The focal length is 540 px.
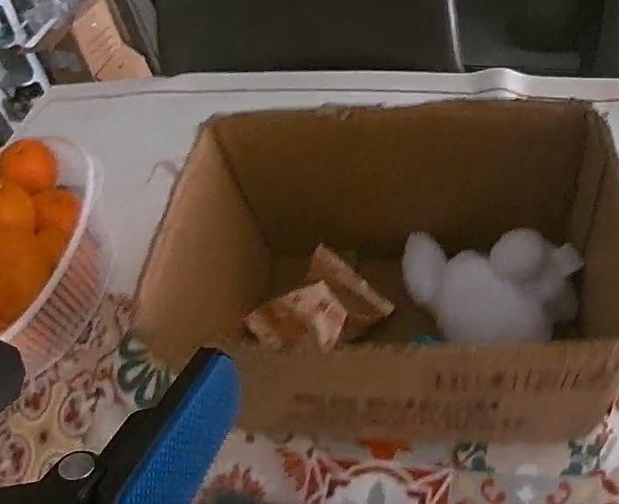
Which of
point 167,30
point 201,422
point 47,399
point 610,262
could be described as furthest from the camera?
point 167,30

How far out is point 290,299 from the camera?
1.169 feet

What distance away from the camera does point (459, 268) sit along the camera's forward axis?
0.324 meters

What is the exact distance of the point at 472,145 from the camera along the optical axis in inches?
11.65

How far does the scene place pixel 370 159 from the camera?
12.65 inches

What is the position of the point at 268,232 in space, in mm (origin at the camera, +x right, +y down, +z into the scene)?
(-31, -14, 404)

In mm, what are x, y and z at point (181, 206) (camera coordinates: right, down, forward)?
(-72, -24, 295)

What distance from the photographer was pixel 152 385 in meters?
0.405

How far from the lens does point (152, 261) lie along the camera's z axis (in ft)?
0.879

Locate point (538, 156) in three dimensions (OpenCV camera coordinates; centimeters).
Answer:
(13.3, -5.5, 29.2)

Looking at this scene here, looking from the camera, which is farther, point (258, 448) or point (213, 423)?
point (258, 448)

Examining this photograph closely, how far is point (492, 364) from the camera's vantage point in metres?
0.200

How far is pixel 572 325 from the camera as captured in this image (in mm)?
310

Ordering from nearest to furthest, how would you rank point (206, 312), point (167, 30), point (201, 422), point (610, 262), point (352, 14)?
point (201, 422) → point (610, 262) → point (206, 312) → point (352, 14) → point (167, 30)

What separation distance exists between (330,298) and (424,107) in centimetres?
13.7

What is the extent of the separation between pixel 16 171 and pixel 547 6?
1.545 m

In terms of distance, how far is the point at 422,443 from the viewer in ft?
1.077

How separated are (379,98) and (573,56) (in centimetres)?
134.0

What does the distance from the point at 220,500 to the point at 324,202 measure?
21.0 cm

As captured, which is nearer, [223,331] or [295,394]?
[295,394]

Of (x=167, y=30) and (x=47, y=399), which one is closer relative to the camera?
(x=47, y=399)

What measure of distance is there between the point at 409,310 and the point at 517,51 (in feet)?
5.039

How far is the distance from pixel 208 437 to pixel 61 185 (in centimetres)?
49.3
